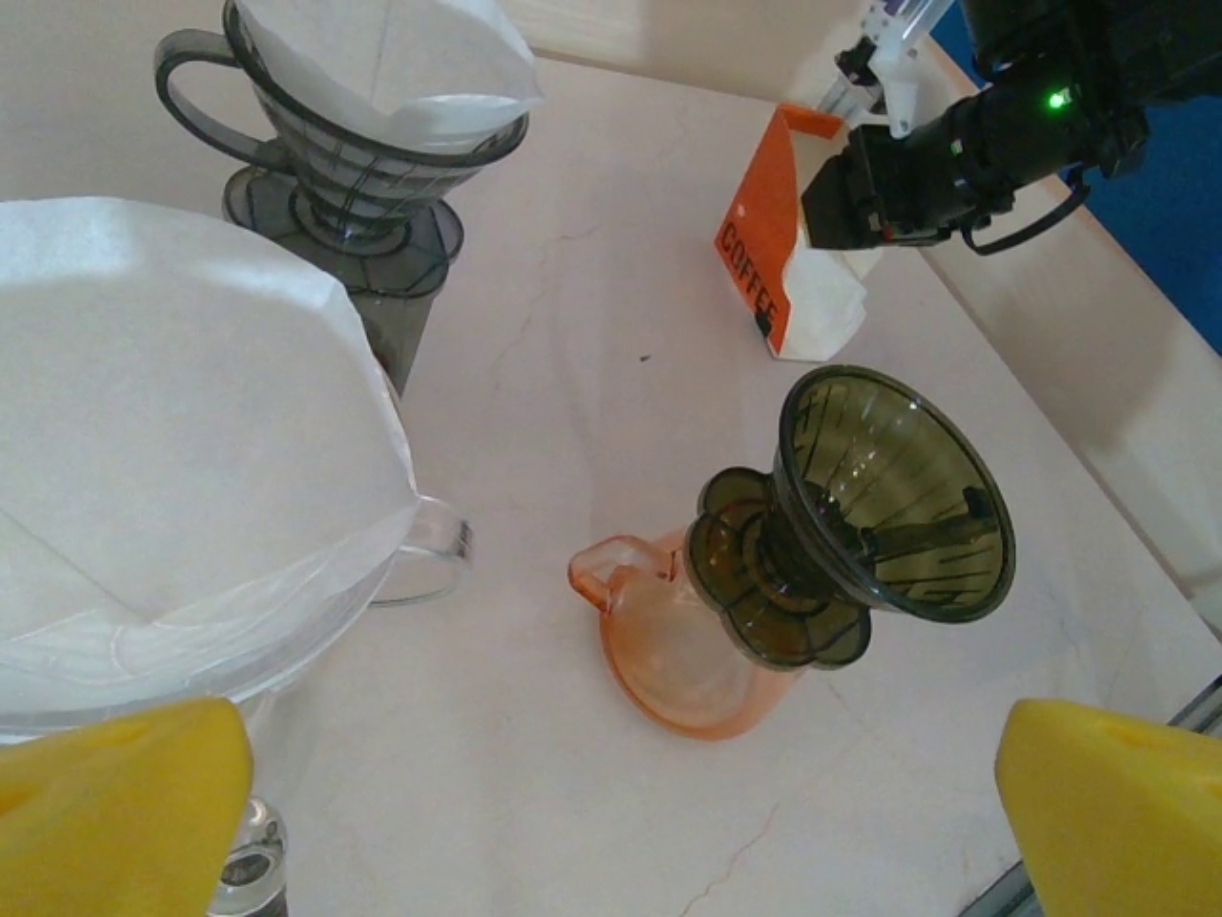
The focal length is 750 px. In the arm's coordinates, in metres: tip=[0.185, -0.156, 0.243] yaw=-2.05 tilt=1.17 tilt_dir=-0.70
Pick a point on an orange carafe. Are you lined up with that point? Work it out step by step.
Orange carafe: at (669, 660)
Where the gripper would land, going straight down: below the picture
Gap right in the picture ≈ 0.121 m
Gap up in the picture ≈ 0.109 m
Picture right, in the arm's axes = (cos(yaw), sin(yaw)) = (cos(-2.05), sin(-2.05)) = (-0.461, -0.887)
Picture up, in the arm's axes = (-sin(yaw), cos(yaw)) = (0.887, -0.461)
Move = gap right × picture right + gap up × picture up = 0.121 × (-0.461, -0.887) + 0.109 × (0.887, -0.461) = (0.041, -0.158) m
Goal = tip + move = (0.185, -0.156) + (0.041, -0.158) = (0.226, -0.314) m
Length of the move = √(0.041² + (-0.158)²) = 0.163 m
Lined up (within 0.02 m)? 0.163 ≥ 0.02, so no
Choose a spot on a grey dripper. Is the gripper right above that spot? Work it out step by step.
Grey dripper: at (363, 134)
Where the gripper would land, going straight down: below the picture
Gap right in the picture ≈ -0.060 m
Gap up in the picture ≈ 0.199 m
Picture right, in the arm's axes = (cos(yaw), sin(yaw)) = (cos(-2.05), sin(-2.05)) = (-0.461, -0.887)
Picture up, in the arm's axes = (-sin(yaw), cos(yaw)) = (0.887, -0.461)
Move = gap right × picture right + gap up × picture up = -0.060 × (-0.461, -0.887) + 0.199 × (0.887, -0.461) = (0.204, -0.039) m
Goal = tip + move = (0.185, -0.156) + (0.204, -0.039) = (0.389, -0.195) m
Length of the move = √(0.204² + (-0.039)²) = 0.208 m
Lined up (within 0.02 m)? 0.208 ≥ 0.02, so no
